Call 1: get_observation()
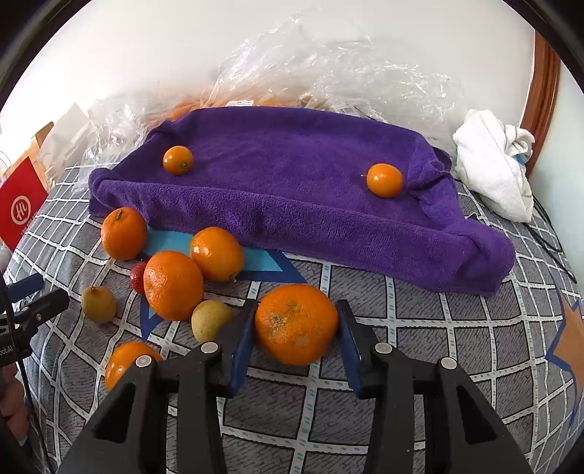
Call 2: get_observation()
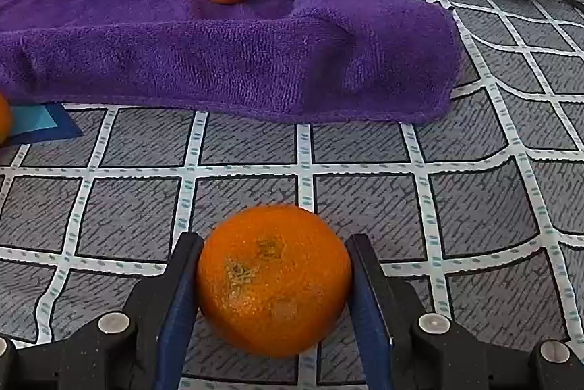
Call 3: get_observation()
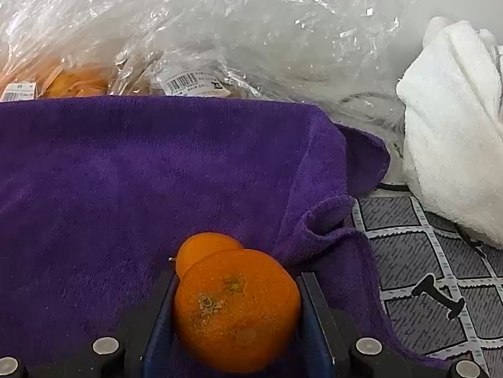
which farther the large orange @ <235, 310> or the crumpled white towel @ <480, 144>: the crumpled white towel
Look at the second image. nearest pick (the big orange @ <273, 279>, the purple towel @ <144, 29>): the big orange
